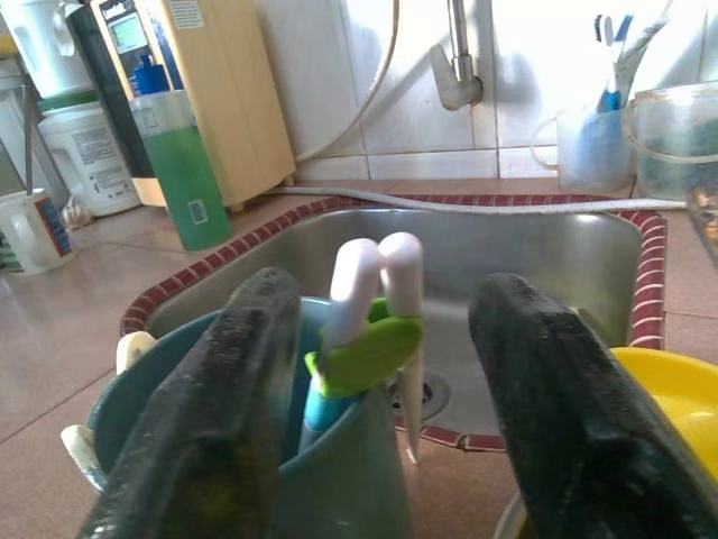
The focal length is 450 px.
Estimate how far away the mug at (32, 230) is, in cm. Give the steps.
Physical size: about 9.5 cm
Opposite edges: (26, 193), (39, 272)
Apparent size = sqrt((39 - 26)^2 + (272 - 193)^2) = 80 px
Depth = focal length * physical size / apparent size = 450 * 9.5 / 80 = 53.4 cm
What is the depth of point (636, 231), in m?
0.379
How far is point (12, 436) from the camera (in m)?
0.272
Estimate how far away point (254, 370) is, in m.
0.067
